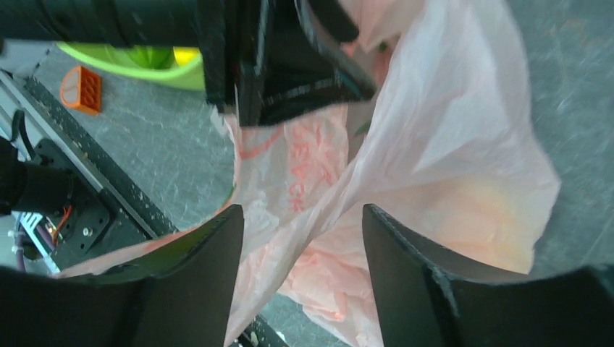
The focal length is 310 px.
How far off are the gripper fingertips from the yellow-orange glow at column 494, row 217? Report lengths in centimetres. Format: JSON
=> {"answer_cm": 16.6}
